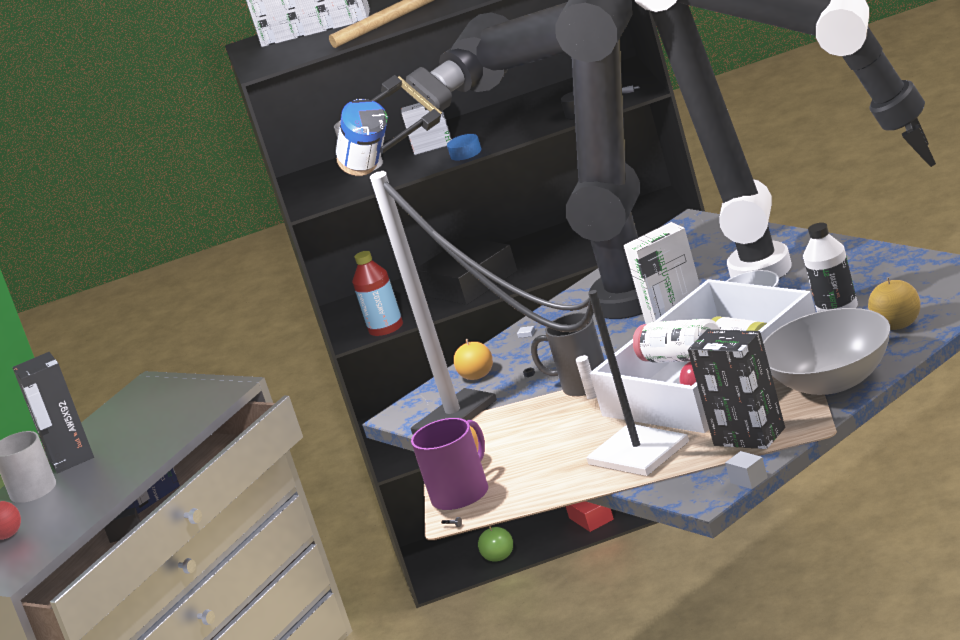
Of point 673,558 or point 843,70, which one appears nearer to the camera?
point 673,558

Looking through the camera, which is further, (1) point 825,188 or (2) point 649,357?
(1) point 825,188

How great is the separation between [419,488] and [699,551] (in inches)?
24.41

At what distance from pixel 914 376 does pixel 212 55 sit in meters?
3.483

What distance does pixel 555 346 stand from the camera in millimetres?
4214

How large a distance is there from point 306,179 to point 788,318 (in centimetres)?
133.4

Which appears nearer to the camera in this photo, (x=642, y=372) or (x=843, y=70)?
(x=642, y=372)

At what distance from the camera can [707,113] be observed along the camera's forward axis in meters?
4.316

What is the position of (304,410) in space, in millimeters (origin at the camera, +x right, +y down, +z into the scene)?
(-401, 207, 6288)

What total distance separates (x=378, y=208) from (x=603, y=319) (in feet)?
4.715

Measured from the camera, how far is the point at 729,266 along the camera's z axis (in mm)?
4440

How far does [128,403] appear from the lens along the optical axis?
5.172 m

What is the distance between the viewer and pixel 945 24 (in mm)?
7333

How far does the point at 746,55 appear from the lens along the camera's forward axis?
7457 millimetres

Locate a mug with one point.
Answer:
(451, 462)

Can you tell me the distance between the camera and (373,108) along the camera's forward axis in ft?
14.582

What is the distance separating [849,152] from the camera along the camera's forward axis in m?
6.748

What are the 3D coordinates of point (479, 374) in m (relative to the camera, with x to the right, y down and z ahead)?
(-0.001, 0.087, 4.374)
